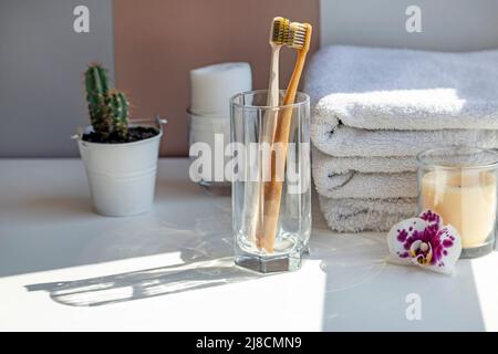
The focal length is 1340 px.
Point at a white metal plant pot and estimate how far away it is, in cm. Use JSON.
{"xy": [121, 174], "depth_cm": 121.4}
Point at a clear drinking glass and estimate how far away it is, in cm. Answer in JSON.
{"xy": [270, 180], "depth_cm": 108.7}
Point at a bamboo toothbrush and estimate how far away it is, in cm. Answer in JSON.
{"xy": [268, 123], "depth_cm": 107.6}
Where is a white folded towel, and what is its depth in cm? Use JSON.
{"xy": [365, 185], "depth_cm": 115.3}
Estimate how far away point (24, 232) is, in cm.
120.4
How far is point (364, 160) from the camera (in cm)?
114.7
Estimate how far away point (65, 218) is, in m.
1.236
